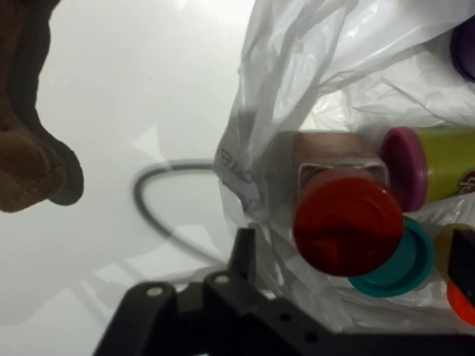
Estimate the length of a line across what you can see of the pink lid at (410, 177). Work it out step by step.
Real size ≈ 4.8 cm
Edge pixels: (393, 128), (421, 207)
Size in the image = √((421 - 393)² + (207 - 128)²) = 84 px
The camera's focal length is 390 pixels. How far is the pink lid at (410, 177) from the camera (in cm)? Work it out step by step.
Depth = focal length × real size / size in the image = 390 × 4.8 / 84 = 22.3 cm
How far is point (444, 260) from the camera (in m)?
0.245
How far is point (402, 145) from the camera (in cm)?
21.4
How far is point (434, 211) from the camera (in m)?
0.260
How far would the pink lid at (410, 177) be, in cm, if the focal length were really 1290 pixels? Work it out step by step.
Depth = focal length × real size / size in the image = 1290 × 4.8 / 84 = 73.7 cm
